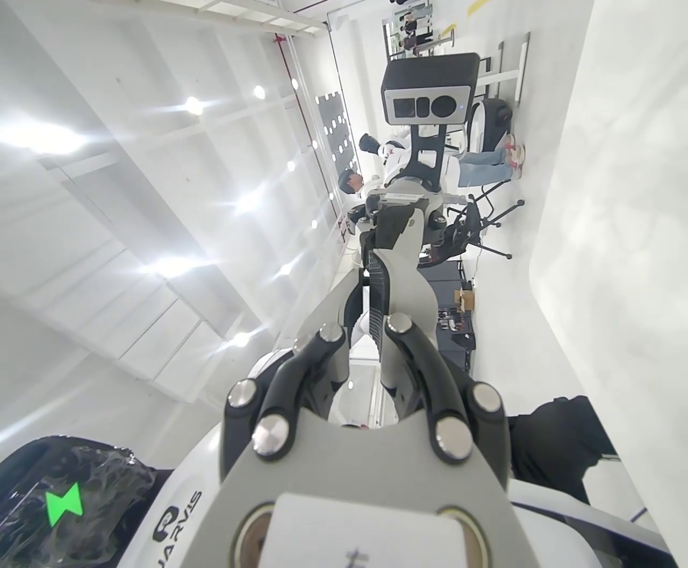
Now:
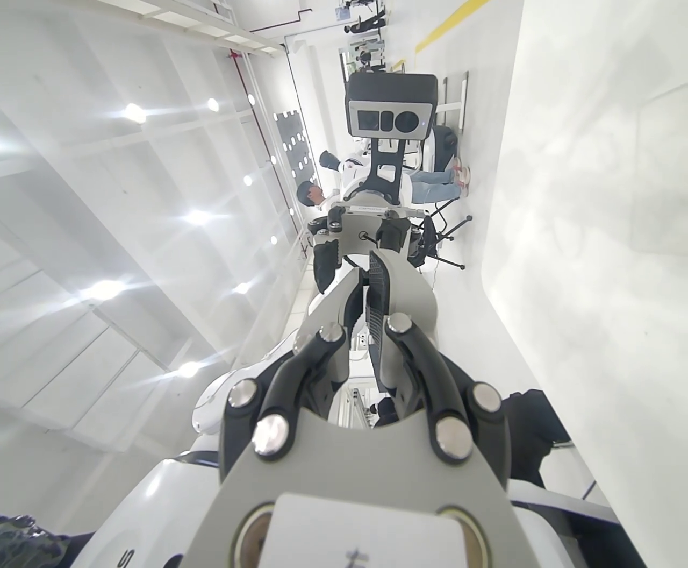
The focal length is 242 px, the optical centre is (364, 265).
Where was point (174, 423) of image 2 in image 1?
[230, 383]
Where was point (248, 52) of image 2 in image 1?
[292, 34]
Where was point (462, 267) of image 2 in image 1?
[509, 256]
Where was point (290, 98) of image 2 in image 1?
[332, 78]
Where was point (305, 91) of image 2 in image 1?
[346, 70]
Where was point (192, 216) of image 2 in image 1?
[242, 201]
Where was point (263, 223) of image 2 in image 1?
[304, 207]
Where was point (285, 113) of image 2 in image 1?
[327, 95]
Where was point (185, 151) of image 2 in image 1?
[236, 140]
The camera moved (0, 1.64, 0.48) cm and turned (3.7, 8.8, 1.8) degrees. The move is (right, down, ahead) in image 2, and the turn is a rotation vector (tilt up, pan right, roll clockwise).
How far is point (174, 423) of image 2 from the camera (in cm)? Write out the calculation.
In image 1: (230, 383)
Lens distortion: small
With the camera's turn undone = (230, 383) rotated by (-3.7, -8.8, -1.8) degrees = (175, 423)
Parallax in x = 175 - 174 = 1 px, too small to triangulate
Depth by eye ≈ 371.2 cm
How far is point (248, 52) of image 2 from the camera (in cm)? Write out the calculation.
In image 1: (292, 34)
Lens distortion: small
With the camera's turn undone = (292, 34) rotated by (-3.7, -8.8, -1.8) degrees = (248, 53)
Parallax in y = 53 - 52 = 1 px, too small to triangulate
Depth by eye ≈ 561.1 cm
